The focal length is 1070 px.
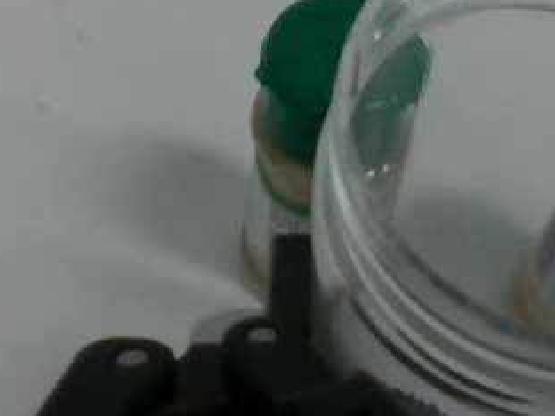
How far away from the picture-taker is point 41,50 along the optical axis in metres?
0.352

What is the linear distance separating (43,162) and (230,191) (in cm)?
5.8

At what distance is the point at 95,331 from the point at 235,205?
0.057m

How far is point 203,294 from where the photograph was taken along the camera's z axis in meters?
0.315

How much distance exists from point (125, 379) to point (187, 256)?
183 millimetres

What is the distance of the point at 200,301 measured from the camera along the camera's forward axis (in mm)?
314

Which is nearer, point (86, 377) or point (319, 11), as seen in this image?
point (86, 377)

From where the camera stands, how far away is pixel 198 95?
34.9 centimetres

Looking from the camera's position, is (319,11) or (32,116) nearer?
(319,11)

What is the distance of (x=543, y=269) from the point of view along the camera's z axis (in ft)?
0.955

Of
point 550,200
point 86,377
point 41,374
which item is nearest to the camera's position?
point 86,377

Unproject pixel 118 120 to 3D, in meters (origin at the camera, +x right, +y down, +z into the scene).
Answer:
(-0.051, -0.028, 0.342)

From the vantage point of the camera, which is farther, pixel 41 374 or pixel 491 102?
pixel 491 102

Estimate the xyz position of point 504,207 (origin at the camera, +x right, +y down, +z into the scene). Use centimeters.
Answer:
(7.1, 0.0, 33.5)

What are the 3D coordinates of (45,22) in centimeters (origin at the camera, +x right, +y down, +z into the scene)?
(-7.7, -6.2, 35.8)

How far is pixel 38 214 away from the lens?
0.324 meters

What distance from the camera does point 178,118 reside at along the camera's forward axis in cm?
34.4

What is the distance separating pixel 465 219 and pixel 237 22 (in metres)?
0.103

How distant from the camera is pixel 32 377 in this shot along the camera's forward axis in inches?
11.79

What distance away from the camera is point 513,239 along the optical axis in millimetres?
330

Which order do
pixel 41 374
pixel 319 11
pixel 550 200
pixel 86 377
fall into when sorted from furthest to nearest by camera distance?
1. pixel 550 200
2. pixel 41 374
3. pixel 319 11
4. pixel 86 377

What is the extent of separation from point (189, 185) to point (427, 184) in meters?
0.075

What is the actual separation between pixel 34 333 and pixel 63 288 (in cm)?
1.5
